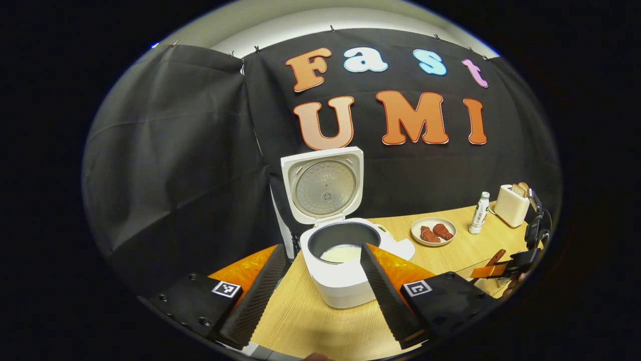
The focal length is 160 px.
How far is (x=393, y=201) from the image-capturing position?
2.555ft

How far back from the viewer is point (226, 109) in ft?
2.21

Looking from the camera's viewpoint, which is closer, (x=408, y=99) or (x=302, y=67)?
(x=408, y=99)

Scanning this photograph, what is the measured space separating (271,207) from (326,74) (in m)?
0.99

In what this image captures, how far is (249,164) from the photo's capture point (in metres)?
0.86

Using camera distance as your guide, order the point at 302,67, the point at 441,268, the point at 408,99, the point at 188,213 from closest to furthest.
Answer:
the point at 441,268
the point at 188,213
the point at 408,99
the point at 302,67

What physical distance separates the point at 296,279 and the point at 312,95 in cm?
96.6

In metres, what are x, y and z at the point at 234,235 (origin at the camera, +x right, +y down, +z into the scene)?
(-0.429, 0.294, 0.674)

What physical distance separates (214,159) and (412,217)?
1.01m

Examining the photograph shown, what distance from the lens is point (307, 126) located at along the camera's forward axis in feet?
2.75

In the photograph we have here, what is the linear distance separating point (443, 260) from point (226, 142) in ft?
3.57

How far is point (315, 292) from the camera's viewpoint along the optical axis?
378mm

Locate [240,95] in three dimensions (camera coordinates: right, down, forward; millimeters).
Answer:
(-512, -642, 787)

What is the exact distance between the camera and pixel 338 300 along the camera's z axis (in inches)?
10.29

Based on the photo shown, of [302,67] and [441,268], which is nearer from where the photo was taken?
[441,268]

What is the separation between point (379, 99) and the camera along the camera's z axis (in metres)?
0.64

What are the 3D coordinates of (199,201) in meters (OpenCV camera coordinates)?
(-0.498, 0.084, 0.516)

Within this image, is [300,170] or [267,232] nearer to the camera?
[300,170]

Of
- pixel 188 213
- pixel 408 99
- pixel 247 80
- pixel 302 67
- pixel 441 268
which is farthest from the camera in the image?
pixel 247 80

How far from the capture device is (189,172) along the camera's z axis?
47.7 centimetres

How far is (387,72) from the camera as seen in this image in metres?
0.57

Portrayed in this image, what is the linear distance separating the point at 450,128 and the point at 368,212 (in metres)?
0.68

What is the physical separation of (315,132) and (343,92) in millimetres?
293
